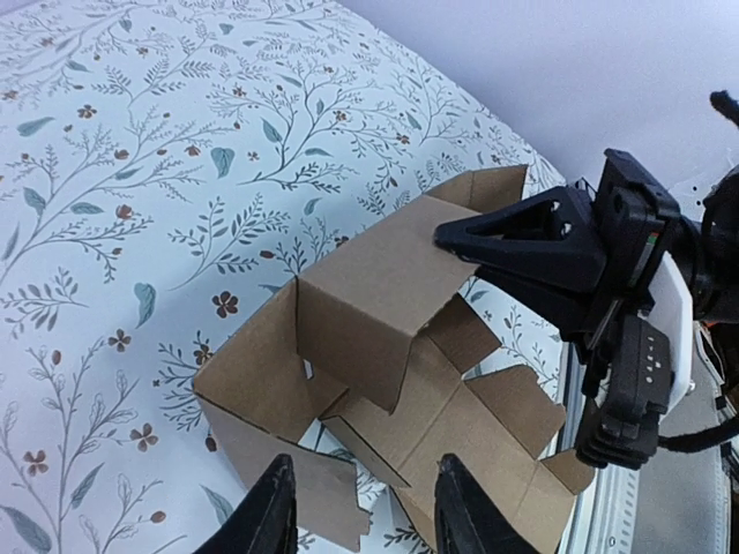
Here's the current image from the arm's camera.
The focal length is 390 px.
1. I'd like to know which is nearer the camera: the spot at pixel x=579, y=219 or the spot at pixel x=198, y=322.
spot at pixel x=579, y=219
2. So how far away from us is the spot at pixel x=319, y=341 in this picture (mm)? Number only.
167
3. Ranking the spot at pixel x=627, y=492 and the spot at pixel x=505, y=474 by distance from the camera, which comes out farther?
spot at pixel x=627, y=492
